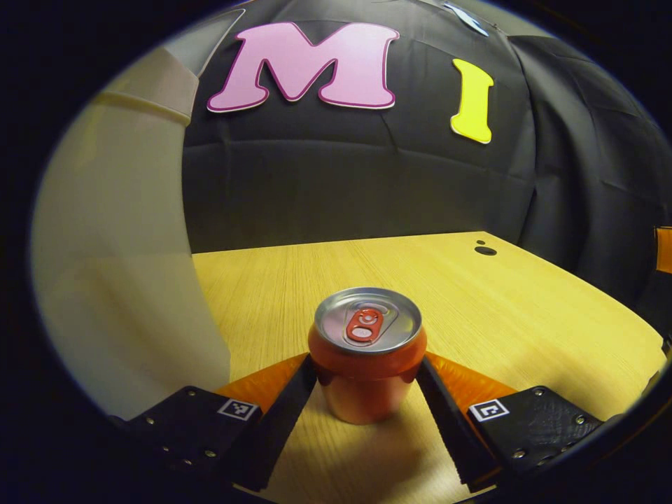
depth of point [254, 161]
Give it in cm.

37.4 cm

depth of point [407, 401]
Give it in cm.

14.4 cm

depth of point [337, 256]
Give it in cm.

43.5 cm

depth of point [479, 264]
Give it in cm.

38.3 cm

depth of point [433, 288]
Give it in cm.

31.7 cm

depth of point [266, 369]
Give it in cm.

11.3 cm

